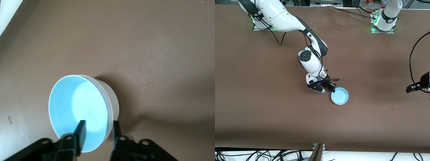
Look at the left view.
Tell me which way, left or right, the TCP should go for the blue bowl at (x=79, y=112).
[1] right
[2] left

2

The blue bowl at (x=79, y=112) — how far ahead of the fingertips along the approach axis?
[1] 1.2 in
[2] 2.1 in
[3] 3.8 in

3

